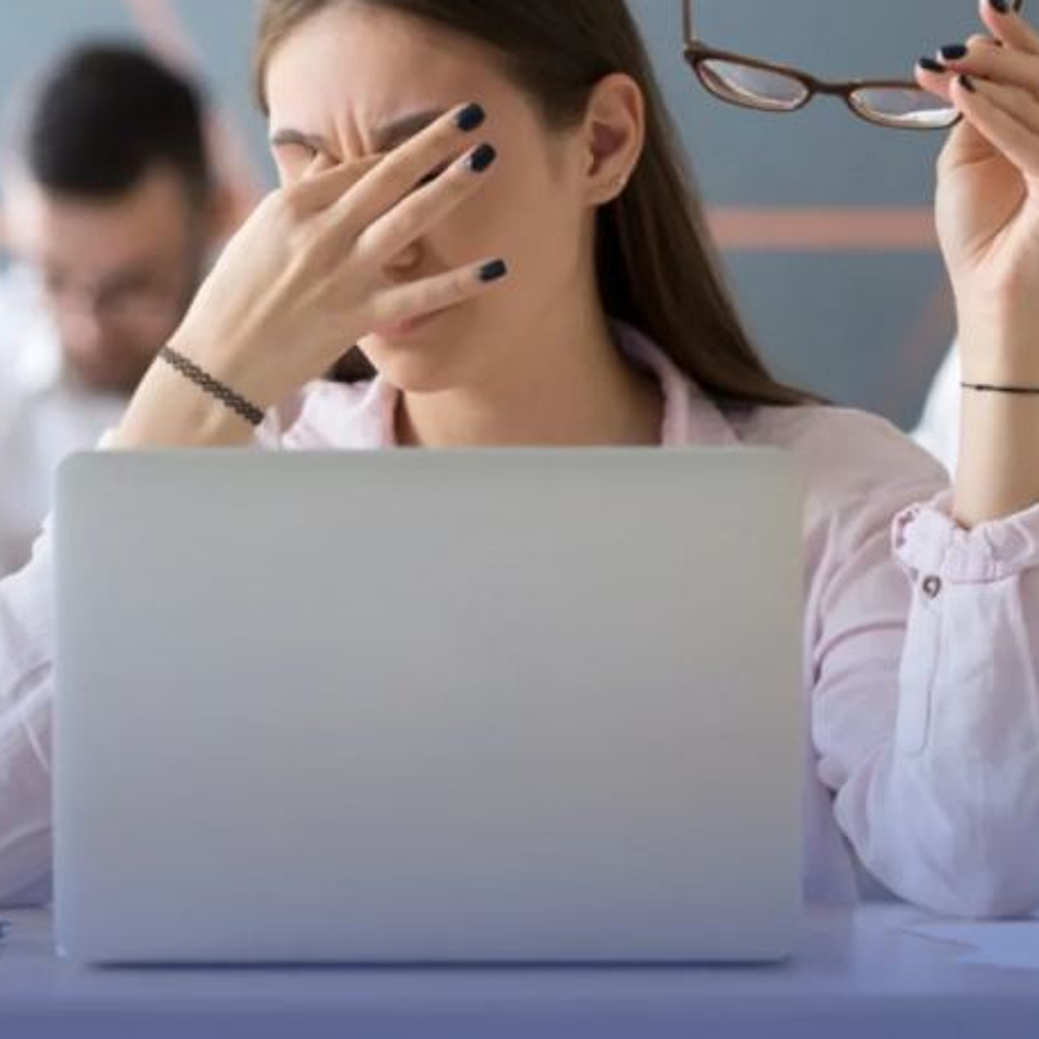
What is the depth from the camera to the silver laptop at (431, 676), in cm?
195.5
